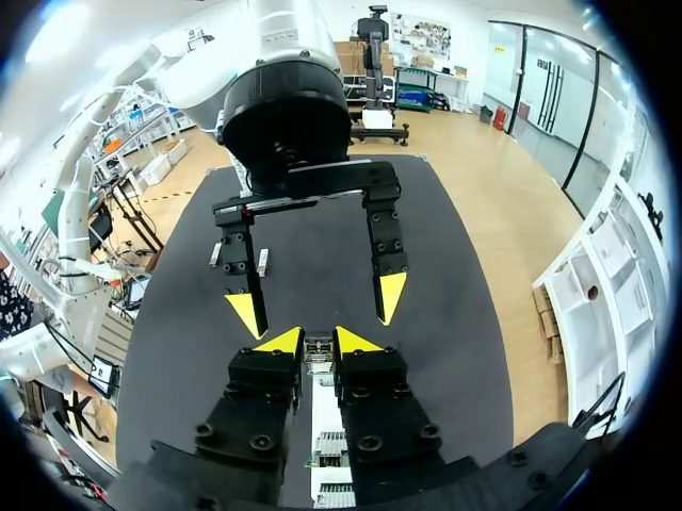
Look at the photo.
Question: So how far away from us is the spot at pixel x=448, y=153 in this picture?
Answer: 2.043 m

Question: Camera distance of the spot at pixel x=367, y=113?
Answer: 2.028 m

Question: From where this photo was taken, how far away is the spot at pixel x=182, y=143?
Answer: 2.602 m

Question: What's the camera depth reading for the spot at pixel x=150, y=331?
Answer: 0.310 m

Question: Say the depth of the spot at pixel x=428, y=276.
Answer: 0.353 m

